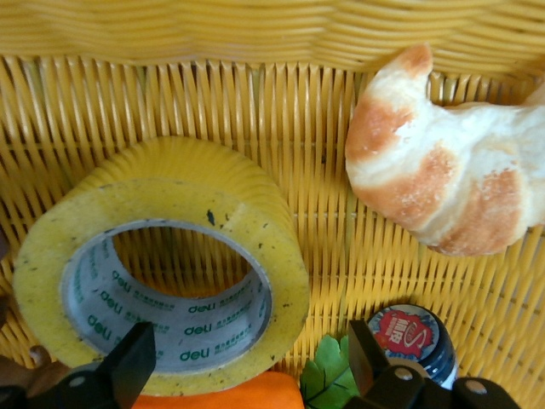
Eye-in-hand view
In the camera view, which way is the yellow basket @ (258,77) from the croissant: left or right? left
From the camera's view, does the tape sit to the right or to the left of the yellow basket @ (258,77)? left
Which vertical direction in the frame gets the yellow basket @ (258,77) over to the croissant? down
